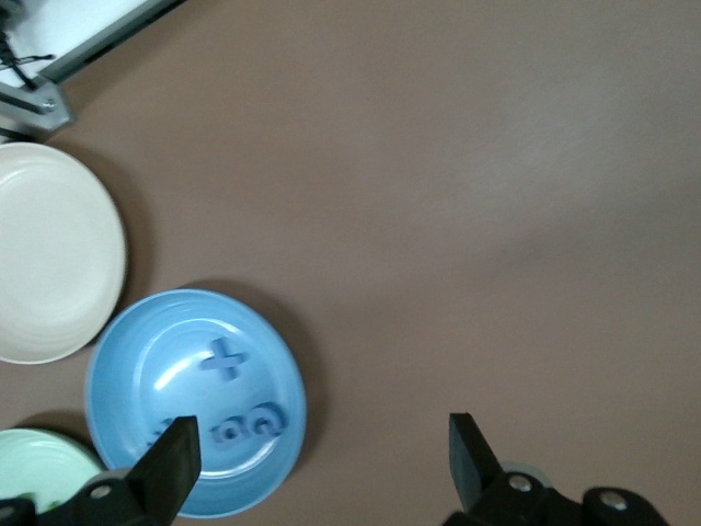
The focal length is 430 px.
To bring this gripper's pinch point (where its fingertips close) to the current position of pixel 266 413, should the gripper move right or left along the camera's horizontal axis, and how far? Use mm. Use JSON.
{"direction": "left", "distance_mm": 62}

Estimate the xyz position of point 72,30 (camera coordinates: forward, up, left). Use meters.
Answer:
(0.380, 0.212, 0.253)

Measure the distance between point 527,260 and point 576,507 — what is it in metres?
0.26

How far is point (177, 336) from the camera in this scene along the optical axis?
14.66 inches

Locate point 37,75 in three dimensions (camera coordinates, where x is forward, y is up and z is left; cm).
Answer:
(38.1, 17.2, 28.6)

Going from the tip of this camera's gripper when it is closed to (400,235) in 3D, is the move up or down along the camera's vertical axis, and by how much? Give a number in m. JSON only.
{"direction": "up", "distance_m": 0.084}

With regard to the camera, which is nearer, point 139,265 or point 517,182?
point 517,182

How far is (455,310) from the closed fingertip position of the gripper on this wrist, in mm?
203

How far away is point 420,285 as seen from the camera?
1.134 ft

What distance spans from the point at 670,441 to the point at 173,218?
443mm

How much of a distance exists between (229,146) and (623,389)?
14.82 inches

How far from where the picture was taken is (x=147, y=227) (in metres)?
0.38

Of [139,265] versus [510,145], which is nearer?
[510,145]

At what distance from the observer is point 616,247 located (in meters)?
0.32

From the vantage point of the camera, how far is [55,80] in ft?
1.27

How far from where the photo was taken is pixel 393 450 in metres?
0.35

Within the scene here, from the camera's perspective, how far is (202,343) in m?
0.37

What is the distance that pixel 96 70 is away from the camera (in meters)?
0.38

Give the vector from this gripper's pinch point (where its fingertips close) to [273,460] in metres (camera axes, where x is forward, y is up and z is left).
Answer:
(0.195, -0.107, 0.057)

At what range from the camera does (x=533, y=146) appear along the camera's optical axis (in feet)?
1.08

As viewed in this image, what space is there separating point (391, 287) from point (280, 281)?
3.70 inches

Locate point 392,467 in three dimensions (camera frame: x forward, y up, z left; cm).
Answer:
(35.5, -17.0, -3.4)

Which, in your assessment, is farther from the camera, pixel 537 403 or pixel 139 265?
pixel 139 265

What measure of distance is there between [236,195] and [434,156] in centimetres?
17.0

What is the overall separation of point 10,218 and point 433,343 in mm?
404
